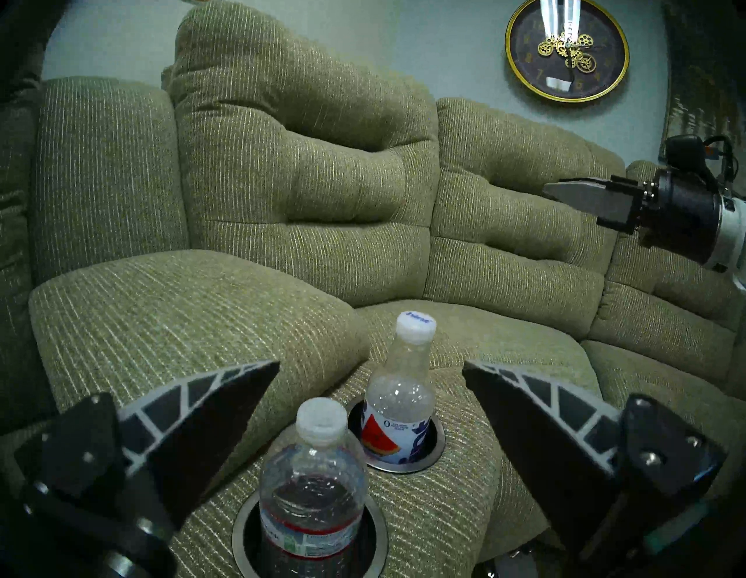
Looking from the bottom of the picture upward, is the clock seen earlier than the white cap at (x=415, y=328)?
no
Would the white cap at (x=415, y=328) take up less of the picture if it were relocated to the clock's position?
yes
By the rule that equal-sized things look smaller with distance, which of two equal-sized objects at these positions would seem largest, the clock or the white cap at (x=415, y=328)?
the white cap
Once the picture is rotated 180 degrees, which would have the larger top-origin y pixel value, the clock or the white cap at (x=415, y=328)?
the clock
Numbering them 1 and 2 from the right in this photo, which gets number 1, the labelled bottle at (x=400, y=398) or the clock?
the clock
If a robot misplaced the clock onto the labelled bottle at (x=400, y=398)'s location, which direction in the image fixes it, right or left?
right
